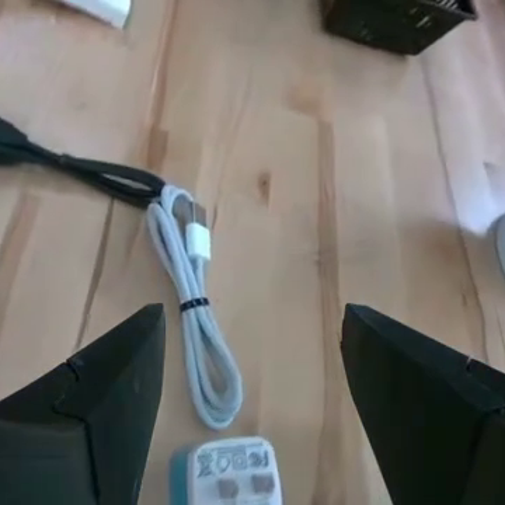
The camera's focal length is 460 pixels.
Lateral shift needed to align the end effector with the small pale charger plug? Answer in a sentence.
My estimate is 0.9 cm to the left.
What's the along-axis gap between the gripper tips and the small pale charger plug? Answer in a sentence.
I'd say 3.0 cm.
Should the gripper go up or down in the onboard camera view so it's aimed squarely at the small pale charger plug? Answer in a sentence.
Go down to aim at the small pale charger plug.
